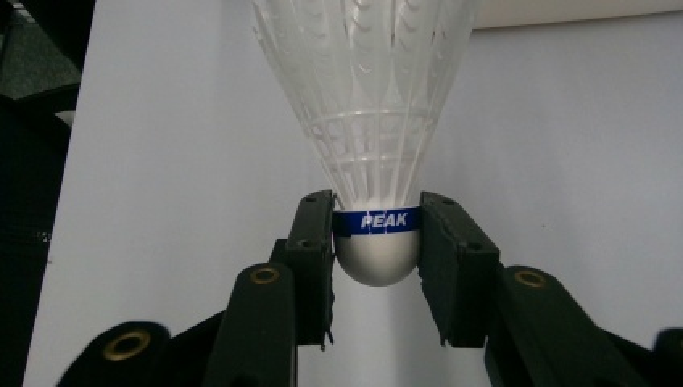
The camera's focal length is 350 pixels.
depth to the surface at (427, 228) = 9 cm
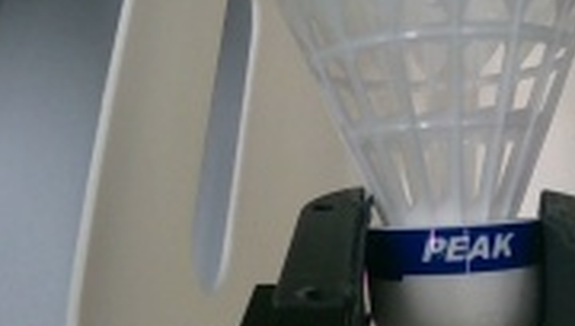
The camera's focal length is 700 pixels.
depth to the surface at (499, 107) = 7 cm
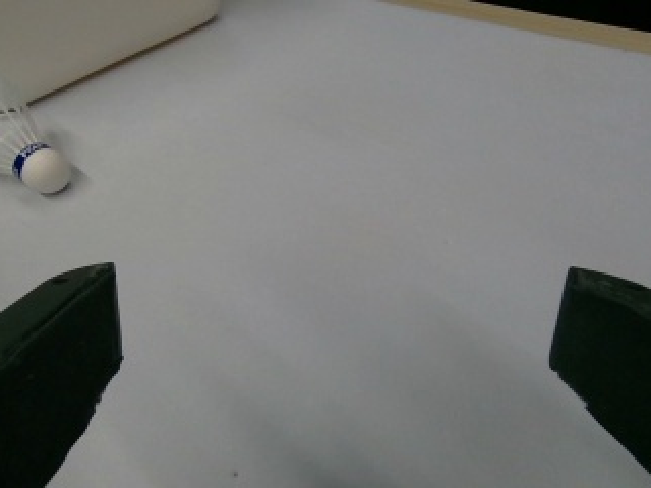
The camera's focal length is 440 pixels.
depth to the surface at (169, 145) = 27 cm
